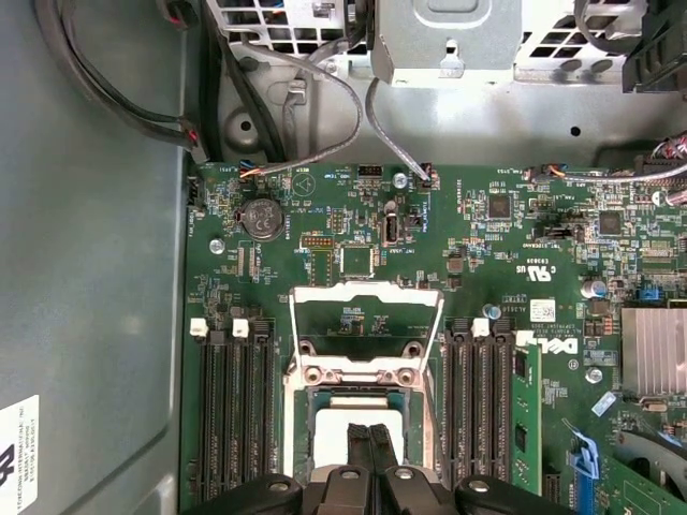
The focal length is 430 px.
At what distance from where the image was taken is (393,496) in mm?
98

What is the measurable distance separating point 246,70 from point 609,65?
0.204m

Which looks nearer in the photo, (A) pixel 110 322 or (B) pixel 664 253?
(A) pixel 110 322

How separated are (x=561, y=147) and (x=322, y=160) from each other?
0.440ft

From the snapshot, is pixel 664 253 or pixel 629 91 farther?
pixel 664 253

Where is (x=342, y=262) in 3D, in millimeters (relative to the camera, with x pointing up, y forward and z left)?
(0, 220, 1)

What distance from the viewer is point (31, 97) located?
0.115 meters

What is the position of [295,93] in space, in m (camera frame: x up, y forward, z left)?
(0.094, 0.236, 0.027)

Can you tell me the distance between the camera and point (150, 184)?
18.6 centimetres

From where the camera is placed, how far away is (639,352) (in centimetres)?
20.5

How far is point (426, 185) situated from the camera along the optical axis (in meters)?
0.208

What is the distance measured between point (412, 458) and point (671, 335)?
0.461 ft

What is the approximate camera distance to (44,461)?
121 millimetres

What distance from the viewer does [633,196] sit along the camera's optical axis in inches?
8.65

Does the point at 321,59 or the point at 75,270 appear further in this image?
the point at 321,59

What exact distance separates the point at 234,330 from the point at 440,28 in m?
0.150

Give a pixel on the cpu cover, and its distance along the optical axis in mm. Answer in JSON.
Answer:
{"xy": [365, 373], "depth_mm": 210}

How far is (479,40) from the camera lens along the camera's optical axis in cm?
14.1
